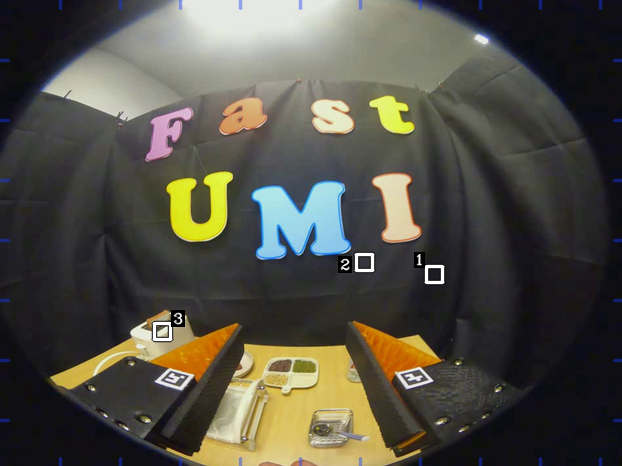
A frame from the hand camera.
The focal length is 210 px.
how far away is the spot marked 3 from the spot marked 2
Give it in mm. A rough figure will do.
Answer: around 730 mm
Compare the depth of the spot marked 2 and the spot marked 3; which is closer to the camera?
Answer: the spot marked 3
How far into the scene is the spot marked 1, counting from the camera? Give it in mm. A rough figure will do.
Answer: around 751 mm
